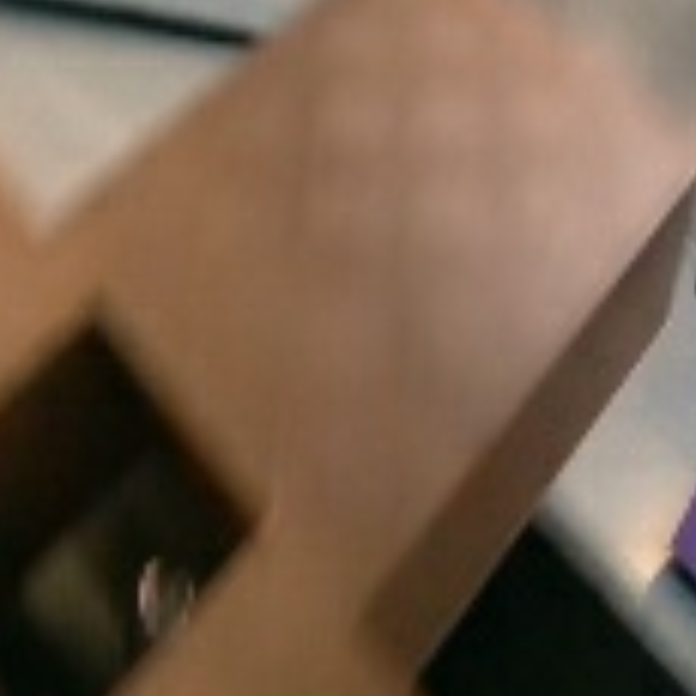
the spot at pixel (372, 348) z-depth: 12 cm
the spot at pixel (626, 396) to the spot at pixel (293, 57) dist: 22 cm
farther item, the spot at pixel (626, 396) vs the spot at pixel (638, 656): the spot at pixel (626, 396)
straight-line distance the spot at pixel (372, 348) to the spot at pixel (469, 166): 3 cm
